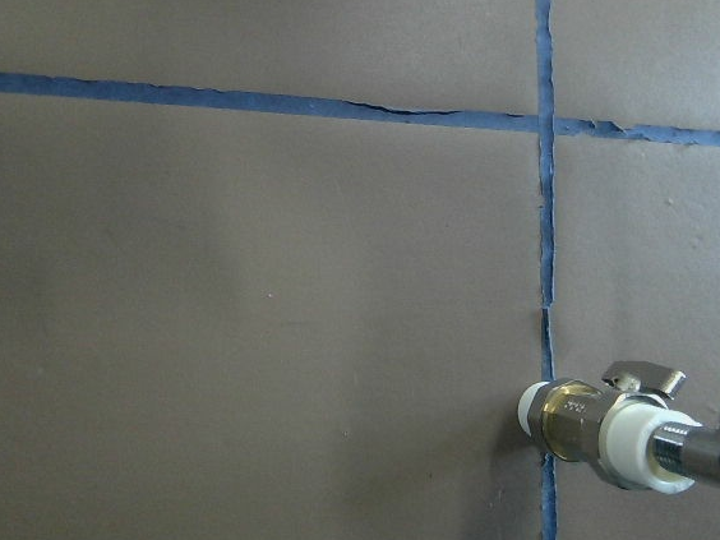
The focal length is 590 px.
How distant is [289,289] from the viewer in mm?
307

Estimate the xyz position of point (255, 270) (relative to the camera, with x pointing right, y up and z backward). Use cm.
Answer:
(-5.3, 0.0, -30.4)

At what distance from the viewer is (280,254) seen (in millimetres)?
307

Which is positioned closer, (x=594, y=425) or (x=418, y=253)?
(x=594, y=425)

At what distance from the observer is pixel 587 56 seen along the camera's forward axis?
35.0 centimetres

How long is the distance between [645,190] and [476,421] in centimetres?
17.1

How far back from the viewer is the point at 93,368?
28.5 centimetres

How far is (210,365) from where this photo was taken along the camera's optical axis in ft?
0.973

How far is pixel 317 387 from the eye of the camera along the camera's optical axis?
307 mm

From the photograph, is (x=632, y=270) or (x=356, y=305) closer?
(x=356, y=305)

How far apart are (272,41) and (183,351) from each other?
16.7 centimetres

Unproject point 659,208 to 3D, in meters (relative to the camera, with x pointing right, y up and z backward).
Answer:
(0.179, 0.037, -0.354)

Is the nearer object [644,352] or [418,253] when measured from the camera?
[418,253]

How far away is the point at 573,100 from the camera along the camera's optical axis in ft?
1.136

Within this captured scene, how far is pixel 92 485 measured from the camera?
0.926ft

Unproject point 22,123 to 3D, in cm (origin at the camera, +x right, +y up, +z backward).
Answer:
(-16.2, 7.1, -28.4)

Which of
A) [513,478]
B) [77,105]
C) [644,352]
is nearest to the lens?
[77,105]

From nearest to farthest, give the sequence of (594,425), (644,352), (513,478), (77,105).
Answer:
(594,425), (77,105), (513,478), (644,352)

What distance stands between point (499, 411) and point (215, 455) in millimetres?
152

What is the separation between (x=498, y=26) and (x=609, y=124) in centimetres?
8.8

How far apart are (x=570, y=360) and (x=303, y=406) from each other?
153 mm

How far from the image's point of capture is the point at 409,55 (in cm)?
32.7

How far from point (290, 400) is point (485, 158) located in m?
0.169
